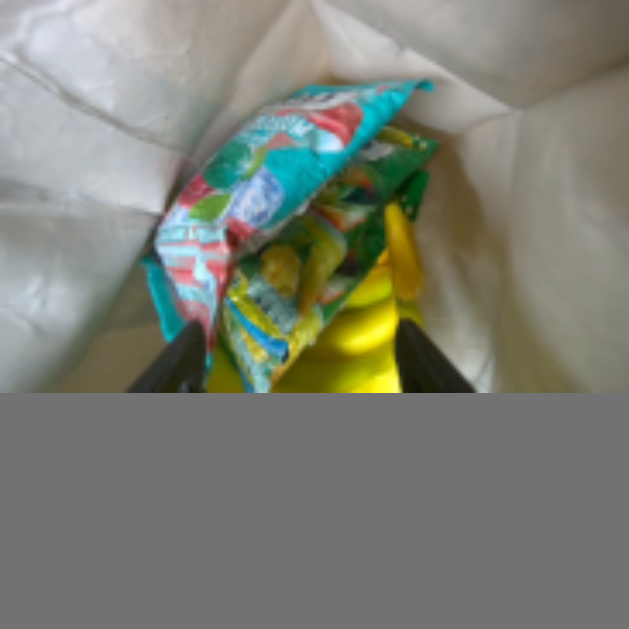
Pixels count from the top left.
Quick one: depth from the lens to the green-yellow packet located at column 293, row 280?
roughly 15.1 centimeters
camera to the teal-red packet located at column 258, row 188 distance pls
roughly 12.0 centimeters
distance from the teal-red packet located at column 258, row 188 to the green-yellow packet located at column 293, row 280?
roughly 5.5 centimeters
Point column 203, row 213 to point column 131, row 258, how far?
roughly 6.7 centimeters
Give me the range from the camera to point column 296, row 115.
roughly 13.7 centimeters
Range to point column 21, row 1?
roughly 7.4 centimeters
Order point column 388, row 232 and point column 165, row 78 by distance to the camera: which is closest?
point column 165, row 78
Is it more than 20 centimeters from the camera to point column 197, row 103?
no
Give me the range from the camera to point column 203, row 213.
roughly 12.8 centimeters
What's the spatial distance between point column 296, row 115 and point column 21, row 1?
roughly 10.0 centimeters
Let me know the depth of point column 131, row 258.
roughly 15.9 centimeters
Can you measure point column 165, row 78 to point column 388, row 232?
roughly 12.2 centimeters
